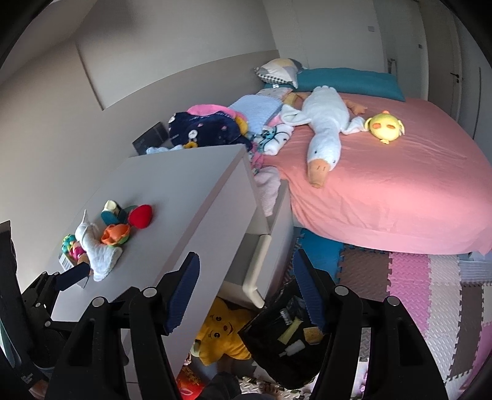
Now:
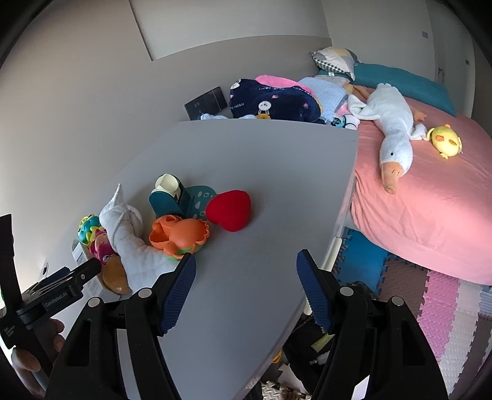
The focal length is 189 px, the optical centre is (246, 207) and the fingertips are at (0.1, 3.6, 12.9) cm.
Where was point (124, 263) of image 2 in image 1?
[88, 255]
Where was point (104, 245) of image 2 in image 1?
[78, 247]
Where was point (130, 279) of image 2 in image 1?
[91, 263]
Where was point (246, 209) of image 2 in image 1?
[148, 214]
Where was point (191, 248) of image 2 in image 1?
[119, 239]
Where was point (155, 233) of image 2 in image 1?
[104, 235]
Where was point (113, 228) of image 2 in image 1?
[81, 235]
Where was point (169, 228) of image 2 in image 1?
[110, 230]
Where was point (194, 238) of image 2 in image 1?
[120, 233]
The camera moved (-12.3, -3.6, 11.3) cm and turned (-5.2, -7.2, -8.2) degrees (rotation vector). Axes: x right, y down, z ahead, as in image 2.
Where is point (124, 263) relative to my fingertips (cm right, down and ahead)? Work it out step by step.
Match in image 1: (88, 255)
Lens distortion: large, but it mostly cancels out here
Without the rotation = (88, 255) rotated by (5.2, 7.2, 8.2) degrees = (123, 215)
Disparity in y = 215 - 263 = -48 px
Pixels from centre = 215 - 207 = 8 px
Depth = (focal length · move down - pixels from centre · move ahead) / disparity = (189 · (-3.6) - 8 · 11.3) / (-48) = (-680.4 - 90.4) / (-48) = -770.8 / (-48) = 16.1 cm
Right of the camera ≈ -12.8 cm
Down from the camera ≈ 5.9 cm
From the fingertips = (right, down, depth) - fingertips = (-12.8, 5.9, 16.1) - (0.1, 3.6, 12.9) = (-12.9, 2.3, 3.2) cm
Would closing now pinch that exact spot? no
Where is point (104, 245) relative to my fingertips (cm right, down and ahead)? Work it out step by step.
Match in image 1: (78, 247)
Lens distortion: large, but it mostly cancels out here
Without the rotation = (78, 247) rotated by (5.2, 7.2, 8.2) degrees = (115, 206)
Disparity in y = 206 - 245 = -39 px
Pixels from centre = 206 - 207 = -1 px
Depth = (focal length · move down - pixels from centre · move ahead) / disparity = (189 · (-3.6) - (-1) · 11.3) / (-39) = (-680.4 - (-11.3)) / (-39) = -669.1 / (-39) = 17.2 cm
Right of the camera ≈ -16.6 cm
Down from the camera ≈ 4.4 cm
From the fingertips = (right, down, depth) - fingertips = (-16.6, 4.4, 17.2) - (0.1, 3.6, 12.9) = (-16.7, 0.8, 4.3) cm
Would closing now pinch that exact spot? no
